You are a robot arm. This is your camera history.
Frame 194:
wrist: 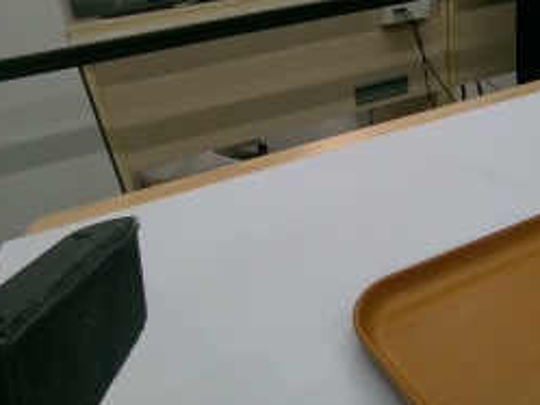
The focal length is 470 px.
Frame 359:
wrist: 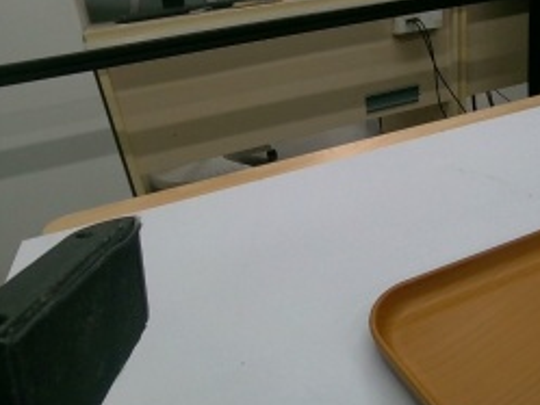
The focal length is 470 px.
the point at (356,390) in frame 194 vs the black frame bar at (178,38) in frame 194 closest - The point at (356,390) in frame 194
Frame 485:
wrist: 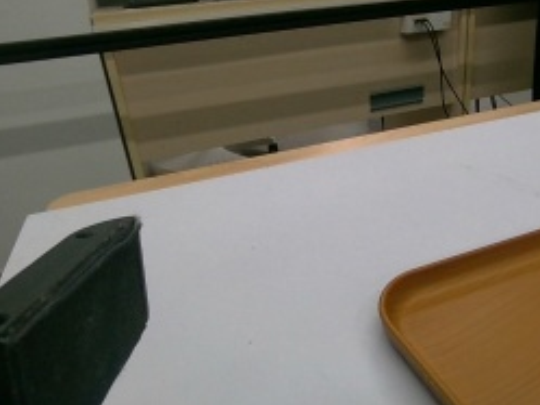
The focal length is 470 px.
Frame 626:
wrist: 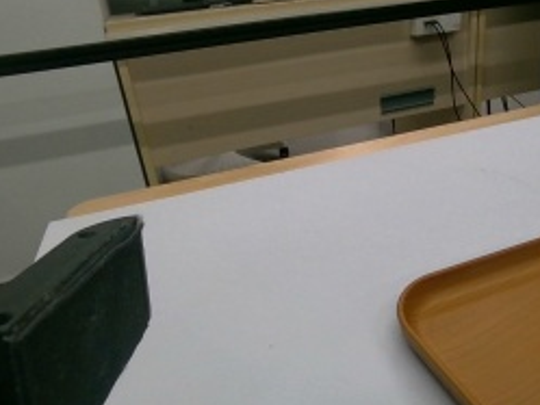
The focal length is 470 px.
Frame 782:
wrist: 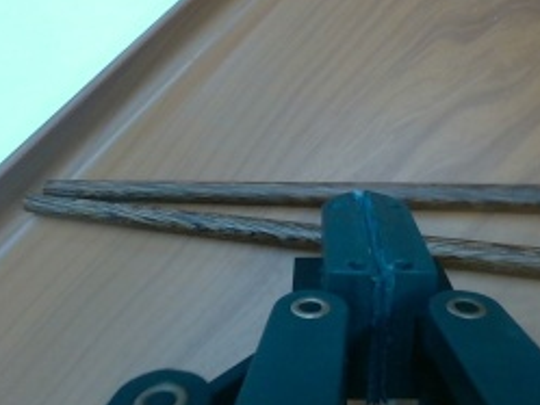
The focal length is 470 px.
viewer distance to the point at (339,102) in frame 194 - 1536 millimeters
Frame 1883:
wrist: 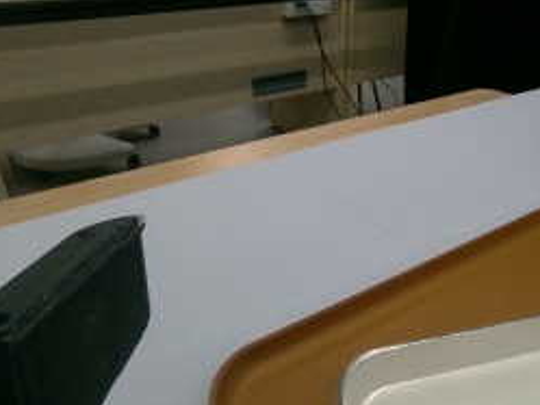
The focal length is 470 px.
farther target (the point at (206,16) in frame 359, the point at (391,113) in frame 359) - The point at (391,113) in frame 359
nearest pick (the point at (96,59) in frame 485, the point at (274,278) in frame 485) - The point at (274,278) in frame 485
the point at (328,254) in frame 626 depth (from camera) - 301 millimeters
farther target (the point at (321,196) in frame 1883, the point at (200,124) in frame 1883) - The point at (200,124) in frame 1883
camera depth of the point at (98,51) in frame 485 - 1013 millimeters
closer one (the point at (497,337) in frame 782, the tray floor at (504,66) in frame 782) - The point at (497,337) in frame 782
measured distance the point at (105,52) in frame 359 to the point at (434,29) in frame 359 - 1034 millimeters
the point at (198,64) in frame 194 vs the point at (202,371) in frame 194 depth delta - 1136 millimeters
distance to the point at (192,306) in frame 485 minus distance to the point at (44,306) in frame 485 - 194 millimeters
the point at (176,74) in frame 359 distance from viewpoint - 1350 millimeters
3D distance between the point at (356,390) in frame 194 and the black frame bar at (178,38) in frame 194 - 992 millimeters
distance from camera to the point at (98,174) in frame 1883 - 1867 millimeters
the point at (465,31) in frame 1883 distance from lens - 1332 millimeters
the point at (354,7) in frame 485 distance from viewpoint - 1125 millimeters
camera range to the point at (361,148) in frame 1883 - 480 millimeters
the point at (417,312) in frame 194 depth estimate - 223 millimeters
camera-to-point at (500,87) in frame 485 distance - 1635 millimeters
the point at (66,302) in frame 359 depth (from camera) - 68 millimeters
